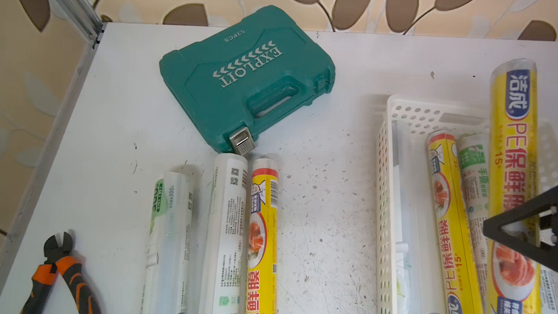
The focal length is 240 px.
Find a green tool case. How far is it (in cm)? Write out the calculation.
Pixel: (240, 78)
Edges: (188, 116), (304, 32)
Size in the image = sqrt((304 - 188)^2 + (116 - 32)^2) = 143 px
Physical size ≈ 24.1 cm
Distance from the camera = focal length * physical size / size in the image = 240 * 24.1 / 143 = 40.4 cm
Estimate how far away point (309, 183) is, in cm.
38.3
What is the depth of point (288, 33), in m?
0.417
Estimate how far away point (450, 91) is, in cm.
46.8
